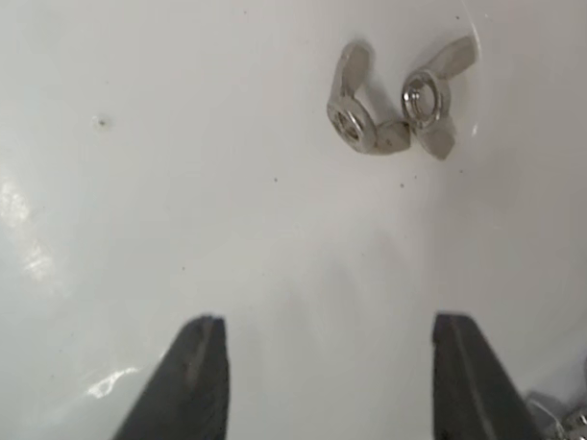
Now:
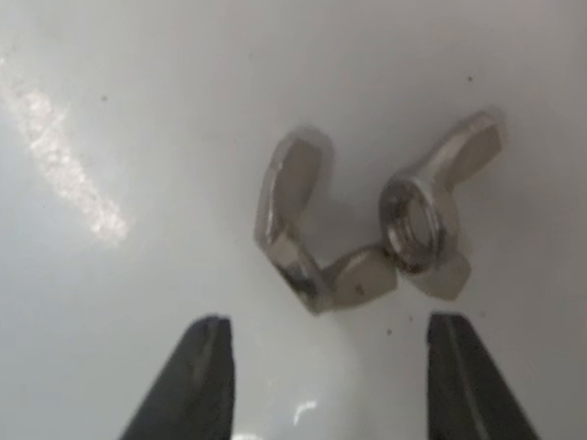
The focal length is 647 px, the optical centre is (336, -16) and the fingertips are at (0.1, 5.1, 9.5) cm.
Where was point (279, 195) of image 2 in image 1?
[343, 79]
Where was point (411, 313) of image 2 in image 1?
[417, 172]
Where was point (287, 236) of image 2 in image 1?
[347, 98]
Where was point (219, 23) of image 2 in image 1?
out of view
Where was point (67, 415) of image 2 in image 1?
[199, 220]
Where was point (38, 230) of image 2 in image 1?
[200, 84]
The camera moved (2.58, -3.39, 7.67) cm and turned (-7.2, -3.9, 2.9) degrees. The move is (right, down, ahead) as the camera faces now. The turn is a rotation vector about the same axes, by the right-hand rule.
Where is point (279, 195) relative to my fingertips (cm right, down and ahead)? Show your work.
In image 1: (343, 79)
Lens distortion: small
Without the rotation = (343, 79) rotated by (7.2, 3.9, -2.9) degrees = (390, -4)
Parallax in y = -4 − 195 = -199 px
Pixels from centre = -4 − (-16) = 12 px
Depth = (focal length × move down − pixels from centre × move ahead) ÷ parallax = (647 × (-3.39) − 12 × 7.67) ÷ (-199) = (-2193.33 − 92.04) ÷ (-199) = -2285.37 ÷ (-199) = 11.5 cm
Right of the camera ≈ -1.0 cm
Down from the camera ≈ 3.5 cm
From the fingertips = (right, down, depth) − fingertips = (-1.0, 3.5, 11.5) − (0.1, 5.1, 9.5) = (-1.1, -1.6, 2.0) cm
Between the fingers? no
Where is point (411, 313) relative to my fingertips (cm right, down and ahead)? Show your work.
In image 1: (417, 172)
Lens distortion: small
Without the rotation = (417, 172) rotated by (7.2, 3.9, -2.9) degrees = (467, 83)
Parallax in y = 83 − 313 = -230 px
Pixels from centre = 83 − (-16) = 99 px
Depth = (focal length × move down − pixels from centre × move ahead) ÷ parallax = (647 × (-3.39) − 99 × 7.67) ÷ (-230) = (-2193.33 − 759.33) ÷ (-230) = -2952.66 ÷ (-230) = 12.8 cm
Right of the camera ≈ 1.5 cm
Down from the camera ≈ 6.1 cm
From the fingertips = (right, down, depth) − fingertips = (1.5, 6.1, 12.8) − (0.1, 5.1, 9.5) = (1.4, 1.0, 3.3) cm
Between the fingers? no
